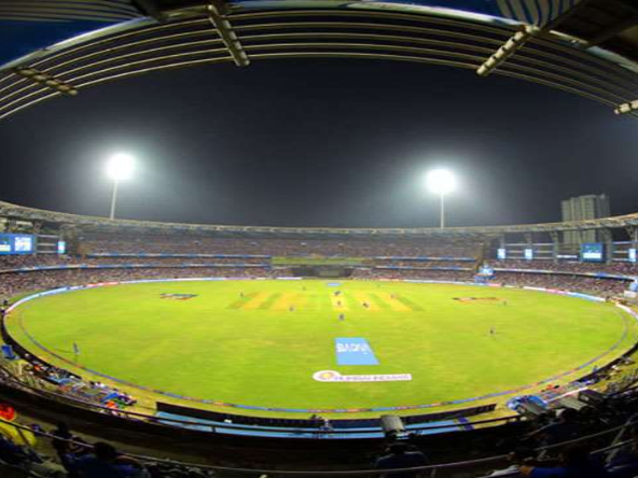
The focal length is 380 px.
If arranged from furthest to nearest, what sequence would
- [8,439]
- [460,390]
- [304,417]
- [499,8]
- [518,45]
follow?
1. [460,390]
2. [304,417]
3. [518,45]
4. [499,8]
5. [8,439]

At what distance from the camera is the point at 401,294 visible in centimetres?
5652

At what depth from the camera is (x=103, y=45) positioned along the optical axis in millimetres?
10287

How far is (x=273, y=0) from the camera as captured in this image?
684cm

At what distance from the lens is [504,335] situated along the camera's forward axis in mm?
30792

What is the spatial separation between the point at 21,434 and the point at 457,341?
1105 inches

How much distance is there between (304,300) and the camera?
49.4 m

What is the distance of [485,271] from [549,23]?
3015 inches

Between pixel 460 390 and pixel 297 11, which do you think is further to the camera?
pixel 460 390

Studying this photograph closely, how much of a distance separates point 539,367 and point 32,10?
87.6 ft

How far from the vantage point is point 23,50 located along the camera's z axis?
741 cm

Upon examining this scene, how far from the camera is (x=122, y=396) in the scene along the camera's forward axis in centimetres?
1647

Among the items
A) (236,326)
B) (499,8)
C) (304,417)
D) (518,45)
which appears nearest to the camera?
(499,8)

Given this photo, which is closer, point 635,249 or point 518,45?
point 518,45

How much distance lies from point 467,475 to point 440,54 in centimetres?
983

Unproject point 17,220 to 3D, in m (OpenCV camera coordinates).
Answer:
(-42.59, -2.62, 52.71)

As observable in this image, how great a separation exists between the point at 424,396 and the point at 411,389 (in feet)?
3.32

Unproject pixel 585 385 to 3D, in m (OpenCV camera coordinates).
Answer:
(13.28, 7.34, 18.97)

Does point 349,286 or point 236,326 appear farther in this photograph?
point 349,286

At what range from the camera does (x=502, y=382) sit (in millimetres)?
20183

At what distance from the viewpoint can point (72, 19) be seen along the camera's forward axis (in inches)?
259

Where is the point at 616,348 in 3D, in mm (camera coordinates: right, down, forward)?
(20876, 7686, 26719)

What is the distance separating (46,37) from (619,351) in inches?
1326
